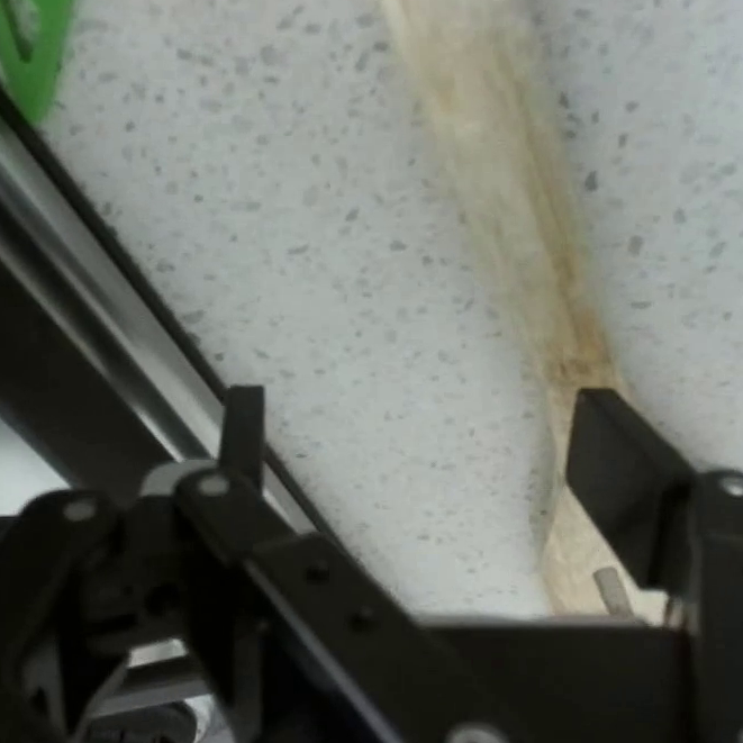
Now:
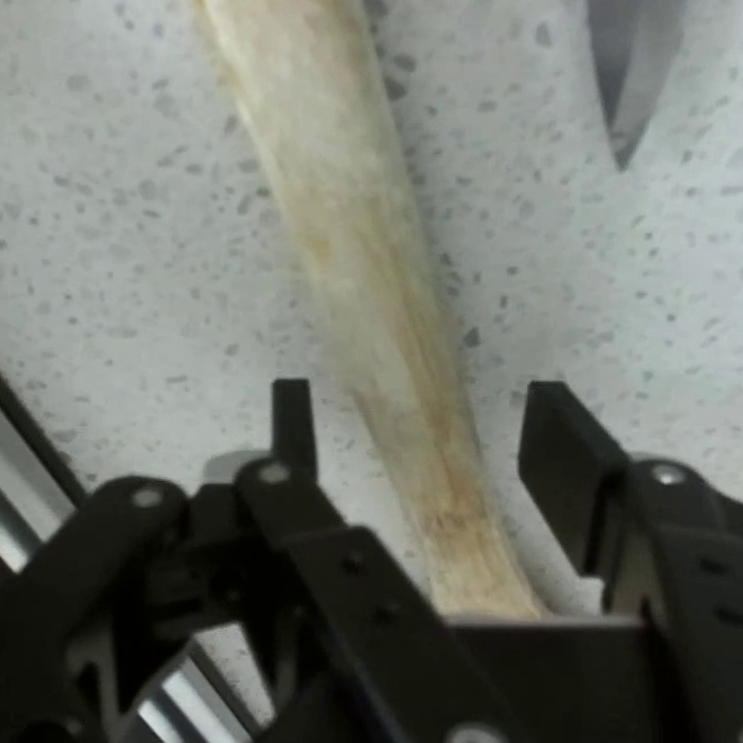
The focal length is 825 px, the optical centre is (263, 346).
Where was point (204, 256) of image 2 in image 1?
[323, 120]
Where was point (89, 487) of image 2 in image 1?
[217, 366]
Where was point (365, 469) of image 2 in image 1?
[484, 328]
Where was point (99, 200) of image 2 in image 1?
[221, 71]
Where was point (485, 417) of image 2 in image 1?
[603, 265]
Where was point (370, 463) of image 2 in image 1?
[488, 322]
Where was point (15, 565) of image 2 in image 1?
[161, 436]
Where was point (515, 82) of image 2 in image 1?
out of view
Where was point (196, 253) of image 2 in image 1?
[315, 117]
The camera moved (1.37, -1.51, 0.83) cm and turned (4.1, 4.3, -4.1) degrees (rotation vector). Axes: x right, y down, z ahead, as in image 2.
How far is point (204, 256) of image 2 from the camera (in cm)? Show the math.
Match in image 1: (323, 120)
Lens distortion: small
With the camera's turn undone = (323, 120) rotated by (-4.1, -4.3, 4.1) degrees = (274, 186)
Shift in x = 274 - 204 = 70 px
Pixels from centre = 274 - 263 = 11 px
Depth = (focal length * move right - pixels from centre * move ahead) / shift = (825 * 1.37 - 11 * 0.83) / 70 = (1130.25 - 9.13) / 70 = 1121.12 / 70 = 16.0 cm
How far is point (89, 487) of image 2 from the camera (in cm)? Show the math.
Match in image 1: (217, 366)
Lens distortion: small
With the camera's turn undone = (217, 366) rotated by (-4.1, -4.3, 4.1) degrees = (151, 420)
Shift in y = 420 - 487 = -67 px
Pixels from centre = 420 - 346 = 74 px
Depth = (focal length * move down - pixels from centre * move ahead) / shift = (825 * (-1.51) - 74 * 0.83) / (-67) = (-1245.75 - 61.42) / (-67) = -1307.17 / (-67) = 19.5 cm
